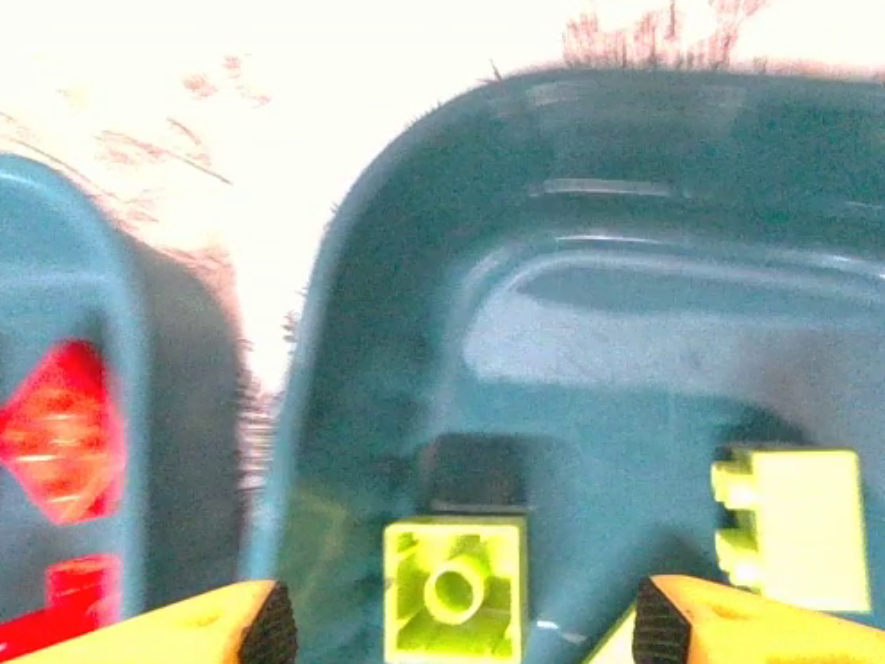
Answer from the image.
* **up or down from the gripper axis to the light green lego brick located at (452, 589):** down
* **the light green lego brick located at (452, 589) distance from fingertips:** 82 mm
